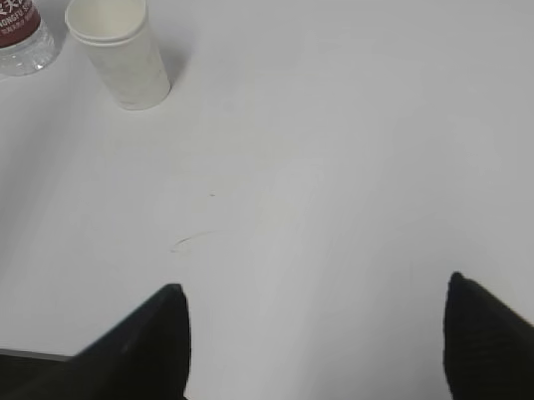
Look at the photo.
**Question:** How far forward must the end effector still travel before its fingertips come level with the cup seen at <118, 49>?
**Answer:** The cup seen at <118, 49> is 0.315 metres ahead.

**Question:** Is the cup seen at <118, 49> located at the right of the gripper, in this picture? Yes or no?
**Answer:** No.

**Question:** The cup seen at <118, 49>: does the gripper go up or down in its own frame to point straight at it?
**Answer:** It's up in the gripper's frame.

